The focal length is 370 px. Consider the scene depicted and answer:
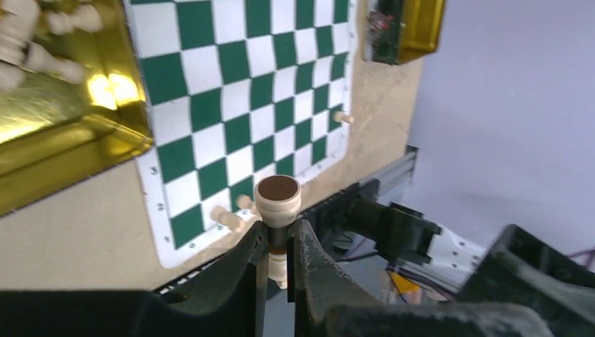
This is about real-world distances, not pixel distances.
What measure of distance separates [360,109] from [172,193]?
344 millimetres

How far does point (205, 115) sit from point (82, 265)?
0.159 metres

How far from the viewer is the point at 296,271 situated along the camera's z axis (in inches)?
3.71

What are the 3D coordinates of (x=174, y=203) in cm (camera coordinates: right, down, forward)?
(-11.4, 3.2, 34.0)

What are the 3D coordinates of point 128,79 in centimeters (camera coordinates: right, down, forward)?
(-10.7, -5.6, 23.2)

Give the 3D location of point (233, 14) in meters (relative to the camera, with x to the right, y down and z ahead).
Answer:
(-0.058, -0.139, 0.328)

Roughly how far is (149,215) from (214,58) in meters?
0.150

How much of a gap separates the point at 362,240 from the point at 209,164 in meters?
0.443

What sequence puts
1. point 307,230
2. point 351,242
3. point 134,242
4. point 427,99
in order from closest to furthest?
point 307,230, point 134,242, point 351,242, point 427,99

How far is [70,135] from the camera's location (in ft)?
0.806

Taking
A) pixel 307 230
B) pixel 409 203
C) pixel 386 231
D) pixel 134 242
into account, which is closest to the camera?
pixel 307 230

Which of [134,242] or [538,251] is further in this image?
[134,242]

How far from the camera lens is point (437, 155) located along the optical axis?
818 millimetres

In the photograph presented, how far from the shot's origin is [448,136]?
792mm

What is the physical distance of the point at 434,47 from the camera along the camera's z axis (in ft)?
2.016

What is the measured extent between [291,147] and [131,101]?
0.244 metres

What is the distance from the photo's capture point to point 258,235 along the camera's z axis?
4.86 inches

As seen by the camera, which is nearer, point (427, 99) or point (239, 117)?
point (239, 117)

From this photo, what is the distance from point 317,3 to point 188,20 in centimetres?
17.6

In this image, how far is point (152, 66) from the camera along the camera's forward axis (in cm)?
28.2

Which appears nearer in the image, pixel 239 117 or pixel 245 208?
pixel 239 117

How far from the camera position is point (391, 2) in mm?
475

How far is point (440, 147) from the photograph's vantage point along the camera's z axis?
80.9 cm
